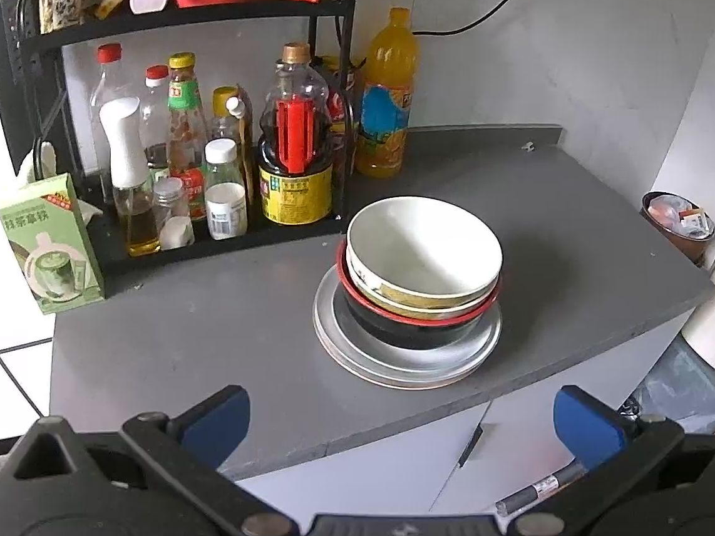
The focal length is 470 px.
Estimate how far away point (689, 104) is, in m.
1.150
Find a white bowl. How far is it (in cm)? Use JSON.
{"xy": [420, 252], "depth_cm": 52.7}
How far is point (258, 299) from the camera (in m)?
0.543
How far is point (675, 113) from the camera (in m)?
1.155
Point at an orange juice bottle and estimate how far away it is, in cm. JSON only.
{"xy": [392, 56], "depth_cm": 64.0}
